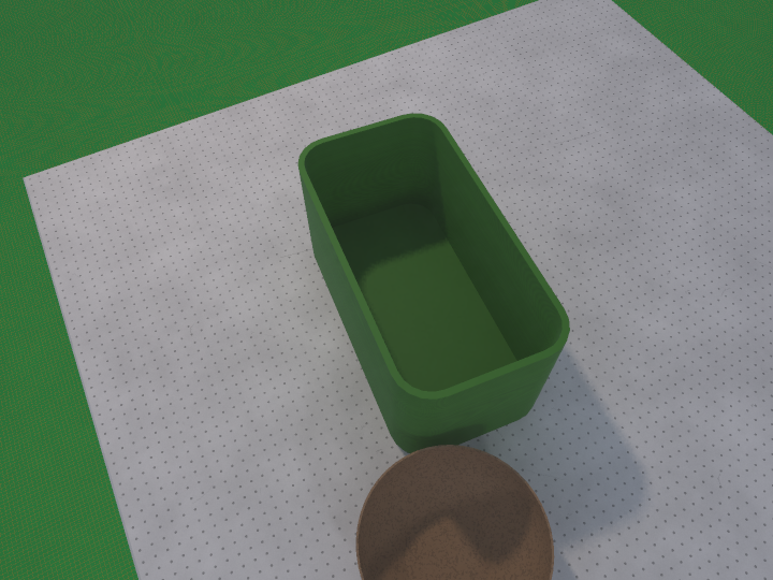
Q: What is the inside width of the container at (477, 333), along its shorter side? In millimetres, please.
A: approx. 113 millimetres
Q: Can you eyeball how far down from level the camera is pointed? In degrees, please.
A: approx. 58 degrees
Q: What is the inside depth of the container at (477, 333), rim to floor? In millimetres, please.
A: approx. 107 millimetres
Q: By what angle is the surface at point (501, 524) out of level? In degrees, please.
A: approx. 39 degrees
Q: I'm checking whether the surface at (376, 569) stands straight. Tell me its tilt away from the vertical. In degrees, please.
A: approx. 38 degrees
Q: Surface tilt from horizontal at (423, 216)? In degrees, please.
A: approx. 0 degrees
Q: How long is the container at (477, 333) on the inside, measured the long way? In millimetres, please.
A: approx. 223 millimetres
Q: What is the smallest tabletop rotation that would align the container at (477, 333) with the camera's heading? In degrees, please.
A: approx. 22 degrees
